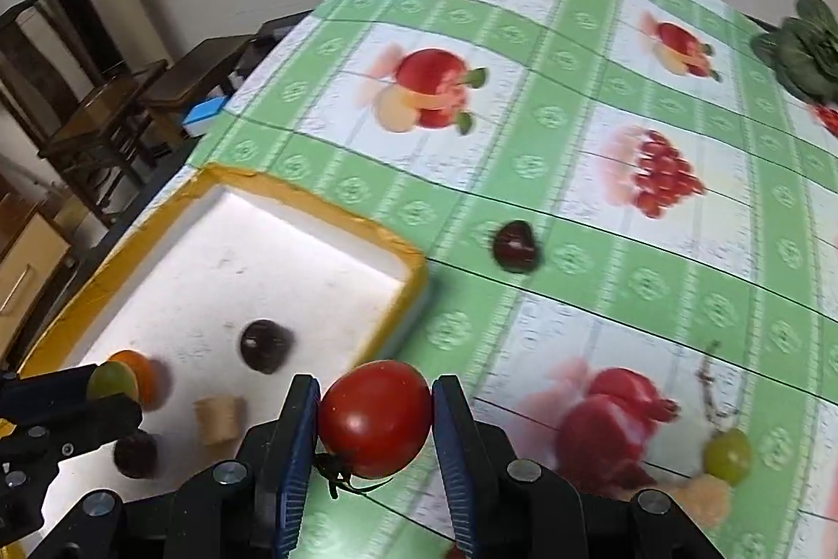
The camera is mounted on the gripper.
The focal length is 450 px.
[request] If the plum rolls and bumps the green grape @ (727, 453), does the green grape @ (727, 453) get pushed left or right as the camera sees it?
[reply] right
[request] After turning the image 90 degrees clockwise, is the green grape @ (727, 453) above or below the plum?
[reply] below
